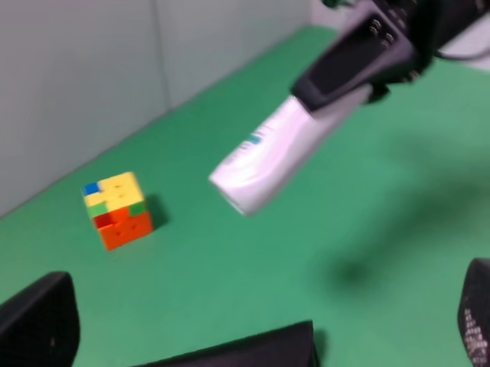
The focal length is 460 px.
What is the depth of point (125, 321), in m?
0.417
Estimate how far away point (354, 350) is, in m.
0.392
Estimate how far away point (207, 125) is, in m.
0.647
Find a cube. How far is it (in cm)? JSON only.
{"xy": [117, 210], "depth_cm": 45.3}
